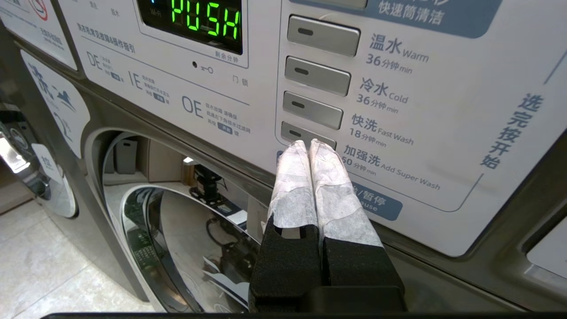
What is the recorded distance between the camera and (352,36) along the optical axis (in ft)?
0.406

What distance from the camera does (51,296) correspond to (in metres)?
0.944

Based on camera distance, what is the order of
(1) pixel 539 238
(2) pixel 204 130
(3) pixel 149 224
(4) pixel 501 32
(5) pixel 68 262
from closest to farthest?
1. (4) pixel 501 32
2. (1) pixel 539 238
3. (2) pixel 204 130
4. (3) pixel 149 224
5. (5) pixel 68 262

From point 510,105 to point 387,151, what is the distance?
0.171 ft

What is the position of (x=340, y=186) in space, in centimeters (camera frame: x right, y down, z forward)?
(2.0, 1.0, 10.4)

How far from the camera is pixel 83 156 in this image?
1.316 ft

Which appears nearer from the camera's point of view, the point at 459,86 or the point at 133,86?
the point at 459,86

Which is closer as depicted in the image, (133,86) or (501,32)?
(501,32)

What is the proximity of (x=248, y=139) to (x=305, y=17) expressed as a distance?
0.088 meters

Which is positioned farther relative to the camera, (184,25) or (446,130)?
(184,25)

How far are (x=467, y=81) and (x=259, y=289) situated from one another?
107 millimetres

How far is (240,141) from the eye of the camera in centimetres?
19.7

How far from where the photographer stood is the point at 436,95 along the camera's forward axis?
0.119 metres

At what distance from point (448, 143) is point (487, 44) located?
42 mm

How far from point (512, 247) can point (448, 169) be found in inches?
2.10

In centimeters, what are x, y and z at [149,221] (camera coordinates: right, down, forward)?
(-23.0, 10.5, 48.0)

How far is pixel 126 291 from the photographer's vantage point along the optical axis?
0.971 metres

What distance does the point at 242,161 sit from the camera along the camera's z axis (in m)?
0.206

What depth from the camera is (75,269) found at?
3.352ft

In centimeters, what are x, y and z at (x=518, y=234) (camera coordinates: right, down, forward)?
(11.0, 3.5, 13.4)

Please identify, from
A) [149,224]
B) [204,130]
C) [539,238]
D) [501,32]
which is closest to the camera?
[501,32]

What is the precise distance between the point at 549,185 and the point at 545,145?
0.020 m

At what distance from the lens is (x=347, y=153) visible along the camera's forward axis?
0.156 m
